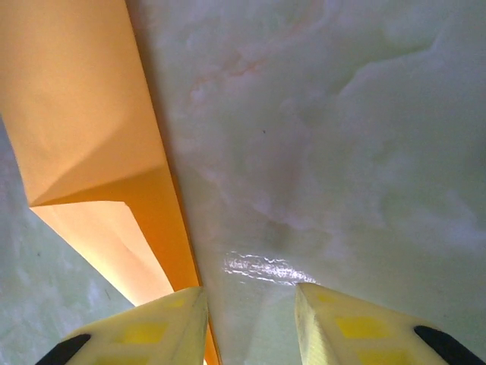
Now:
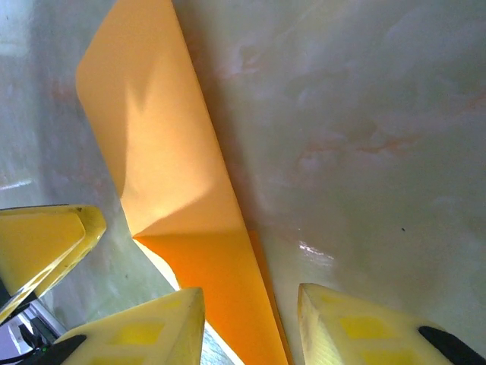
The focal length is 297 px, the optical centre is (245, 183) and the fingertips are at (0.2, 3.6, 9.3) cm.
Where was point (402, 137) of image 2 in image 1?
[257, 60]
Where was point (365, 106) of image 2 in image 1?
[232, 41]
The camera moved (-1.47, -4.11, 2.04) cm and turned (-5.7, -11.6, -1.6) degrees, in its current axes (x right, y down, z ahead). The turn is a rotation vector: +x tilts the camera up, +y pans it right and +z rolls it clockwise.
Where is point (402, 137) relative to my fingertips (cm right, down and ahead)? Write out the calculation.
Same point in image 1: (257, 60)
Lens distortion: small
Without the rotation = (257, 60) rotated by (5.7, 11.6, 1.6) degrees = (325, 20)
Parallax in y = 20 - 137 = -117 px
Pixels from centre = 20 - 183 = -163 px
Depth = (focal length * move down - pixels from centre * move ahead) / parallax = (297 * (-4.11) - (-163) * 2.04) / (-117) = (-1220.67 - (-332.52)) / (-117) = -888.15 / (-117) = 7.6 cm
Right of the camera = (x - centre x) * depth / focal length = (402 - 245) * 7.6 / 297 = 4.0 cm
Down from the camera = (y - centre y) * depth / focal length = (137 - 183) * 7.6 / 297 = -1.2 cm
From the fingertips = (right, down, depth) - fingertips = (4.0, -1.2, 7.6) - (0.2, 3.6, 9.3) = (3.8, -4.8, -1.7) cm
Is that point where the fingertips would close? no
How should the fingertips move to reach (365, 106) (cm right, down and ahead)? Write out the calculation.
Same point in image 1: (232, 41)
Lens distortion: small
Without the rotation = (232, 41) rotated by (5.7, 11.6, 1.6) degrees = (298, 1)
Parallax in y = 1 - 106 = -105 px
Pixels from centre = 1 - 183 = -182 px
Depth = (focal length * move down - pixels from centre * move ahead) / parallax = (297 * (-4.11) - (-182) * 2.04) / (-105) = (-1220.67 - (-371.28)) / (-105) = -849.39 / (-105) = 8.1 cm
Right of the camera = (x - centre x) * depth / focal length = (365 - 245) * 8.1 / 297 = 3.3 cm
Down from the camera = (y - centre y) * depth / focal length = (106 - 183) * 8.1 / 297 = -2.1 cm
From the fingertips = (right, down, depth) - fingertips = (3.3, -2.1, 8.1) - (0.2, 3.6, 9.3) = (3.1, -5.7, -1.2) cm
Is that point where the fingertips would close? no
